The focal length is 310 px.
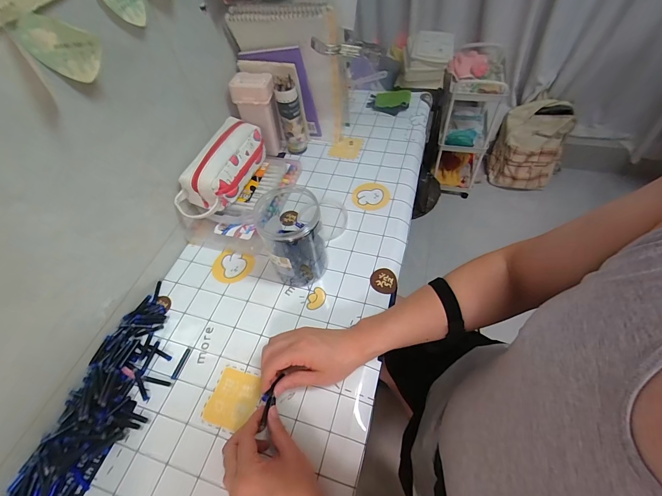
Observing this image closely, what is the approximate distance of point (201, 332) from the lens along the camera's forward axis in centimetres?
51.7

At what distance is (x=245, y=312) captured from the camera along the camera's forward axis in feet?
1.75

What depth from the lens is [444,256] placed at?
1.66 m

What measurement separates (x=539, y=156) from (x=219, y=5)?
1618 millimetres

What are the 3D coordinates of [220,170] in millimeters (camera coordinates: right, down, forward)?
(-203, -143, 571)

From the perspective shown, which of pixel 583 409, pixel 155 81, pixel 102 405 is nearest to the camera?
pixel 583 409

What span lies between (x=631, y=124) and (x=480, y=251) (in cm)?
96.4

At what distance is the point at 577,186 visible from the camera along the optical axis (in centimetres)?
163.7

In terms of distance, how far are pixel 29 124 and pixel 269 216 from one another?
0.36 metres

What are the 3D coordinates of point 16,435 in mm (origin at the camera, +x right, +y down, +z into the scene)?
(-410, 245, 408)

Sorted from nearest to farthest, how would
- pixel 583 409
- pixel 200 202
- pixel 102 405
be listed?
pixel 583 409 → pixel 102 405 → pixel 200 202

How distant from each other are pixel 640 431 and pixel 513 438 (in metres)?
0.12

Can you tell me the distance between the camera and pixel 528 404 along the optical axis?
0.918ft

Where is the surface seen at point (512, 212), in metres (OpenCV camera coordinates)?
(0.950, -0.188, 1.636)

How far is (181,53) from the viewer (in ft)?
1.78

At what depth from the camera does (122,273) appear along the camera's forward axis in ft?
1.69

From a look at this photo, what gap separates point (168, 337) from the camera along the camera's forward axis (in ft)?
1.69

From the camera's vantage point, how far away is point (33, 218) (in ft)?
1.23

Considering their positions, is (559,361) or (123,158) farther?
(123,158)

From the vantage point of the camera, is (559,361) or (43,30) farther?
(43,30)

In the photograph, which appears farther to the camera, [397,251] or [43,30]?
[397,251]

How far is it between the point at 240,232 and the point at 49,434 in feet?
1.32

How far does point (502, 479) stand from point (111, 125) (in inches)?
25.06
